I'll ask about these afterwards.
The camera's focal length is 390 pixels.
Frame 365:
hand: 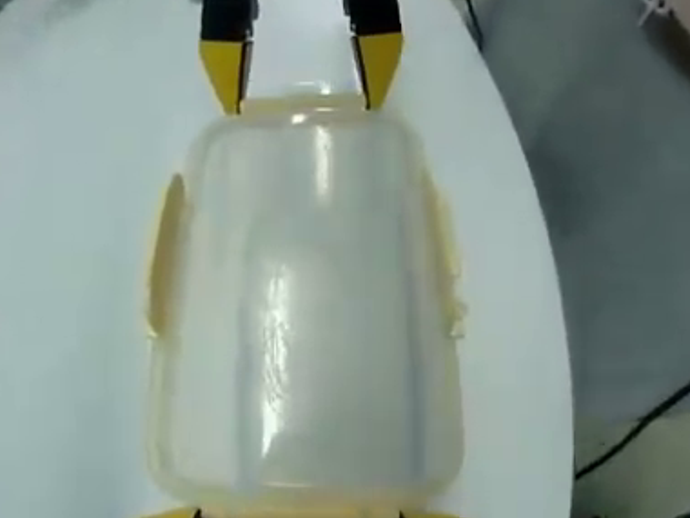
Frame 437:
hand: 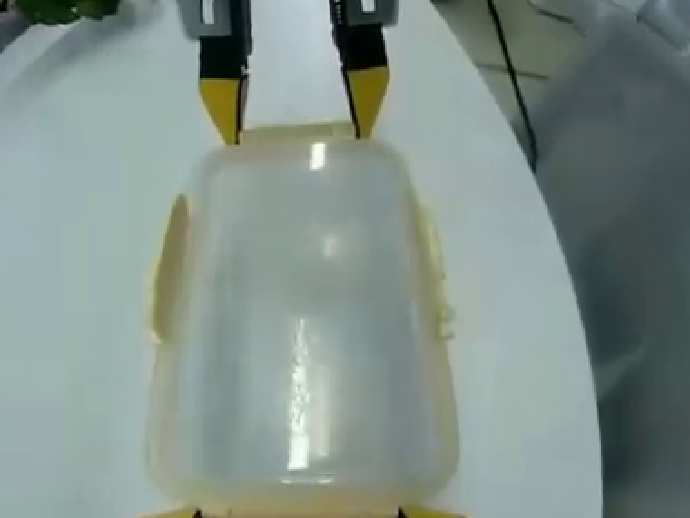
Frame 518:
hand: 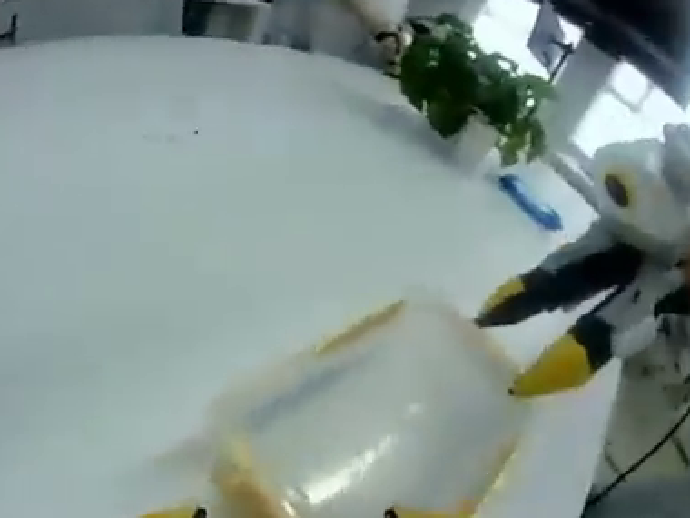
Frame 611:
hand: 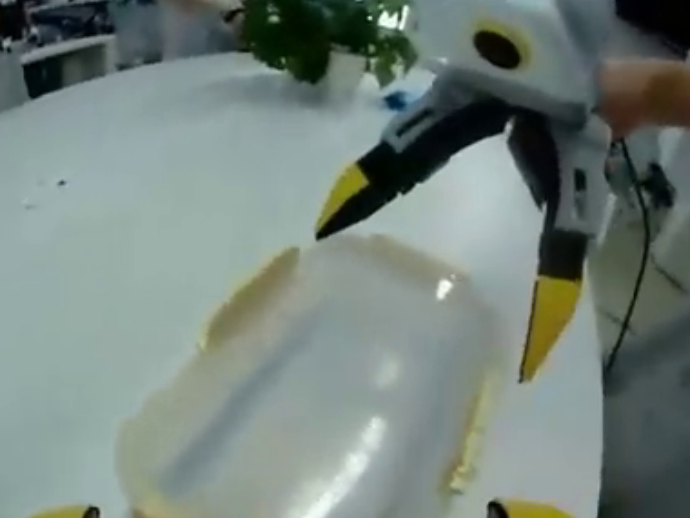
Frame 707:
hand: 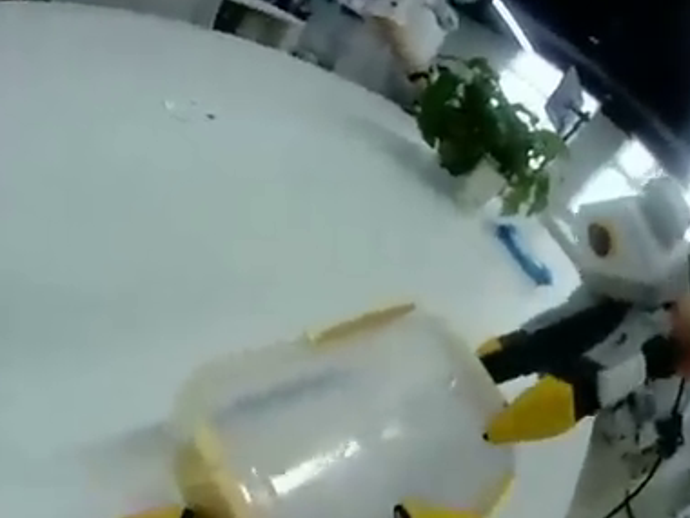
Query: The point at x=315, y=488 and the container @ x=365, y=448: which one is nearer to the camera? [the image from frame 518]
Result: The point at x=315, y=488.
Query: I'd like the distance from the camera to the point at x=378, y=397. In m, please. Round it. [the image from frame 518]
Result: 0.26 m.
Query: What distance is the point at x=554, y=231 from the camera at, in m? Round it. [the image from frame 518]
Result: 0.84 m.
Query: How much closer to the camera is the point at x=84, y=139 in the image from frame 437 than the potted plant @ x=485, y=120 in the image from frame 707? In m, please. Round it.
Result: 0.35 m.
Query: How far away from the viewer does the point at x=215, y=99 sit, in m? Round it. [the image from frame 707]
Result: 0.48 m.
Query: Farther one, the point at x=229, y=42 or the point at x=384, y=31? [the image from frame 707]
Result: The point at x=384, y=31.
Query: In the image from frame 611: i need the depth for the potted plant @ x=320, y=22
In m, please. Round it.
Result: 0.63 m.
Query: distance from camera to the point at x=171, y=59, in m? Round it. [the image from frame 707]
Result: 0.53 m.
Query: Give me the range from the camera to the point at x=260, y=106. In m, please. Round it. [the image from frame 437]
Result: 0.35 m.
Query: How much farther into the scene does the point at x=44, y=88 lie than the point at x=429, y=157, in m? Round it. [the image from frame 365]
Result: 0.09 m.
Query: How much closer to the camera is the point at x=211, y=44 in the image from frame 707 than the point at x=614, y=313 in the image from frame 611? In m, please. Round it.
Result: 1.20 m.
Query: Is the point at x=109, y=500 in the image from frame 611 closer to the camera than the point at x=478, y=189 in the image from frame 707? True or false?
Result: True.
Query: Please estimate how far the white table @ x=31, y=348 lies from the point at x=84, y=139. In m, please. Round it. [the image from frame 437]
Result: 0.25 m.
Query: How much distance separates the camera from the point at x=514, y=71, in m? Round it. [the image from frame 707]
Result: 4.88 m.
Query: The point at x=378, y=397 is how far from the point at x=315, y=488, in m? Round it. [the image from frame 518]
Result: 0.09 m.
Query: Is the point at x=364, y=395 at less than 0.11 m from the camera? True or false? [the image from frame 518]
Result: False.
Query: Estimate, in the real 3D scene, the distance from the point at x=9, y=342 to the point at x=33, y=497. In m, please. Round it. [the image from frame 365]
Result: 0.14 m.
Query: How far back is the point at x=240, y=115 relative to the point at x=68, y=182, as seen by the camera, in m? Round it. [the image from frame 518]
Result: 0.24 m.
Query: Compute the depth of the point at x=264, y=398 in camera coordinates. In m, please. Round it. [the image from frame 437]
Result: 0.18 m.
